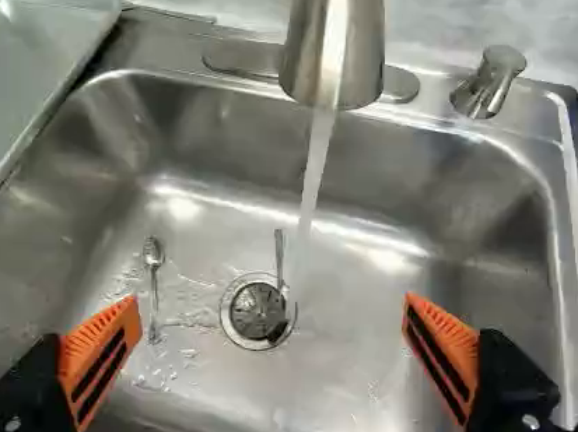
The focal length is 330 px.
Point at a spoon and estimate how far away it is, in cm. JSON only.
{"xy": [151, 253], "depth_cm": 51.4}
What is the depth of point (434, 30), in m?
0.389
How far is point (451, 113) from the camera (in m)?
0.369
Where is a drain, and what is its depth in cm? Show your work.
Pixel: (251, 309)
Opposite edges: (245, 276), (263, 348)
Size in the image = sqrt((263 - 245)^2 + (348 - 276)^2) = 74 px
Actual size ≈ 10.8 cm
Distance from the camera = focal length * actual size / size in the image = 330 * 10.8 / 74 = 48.2 cm
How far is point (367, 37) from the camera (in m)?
0.147
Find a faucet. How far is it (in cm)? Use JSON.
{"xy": [332, 55], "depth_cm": 15.0}
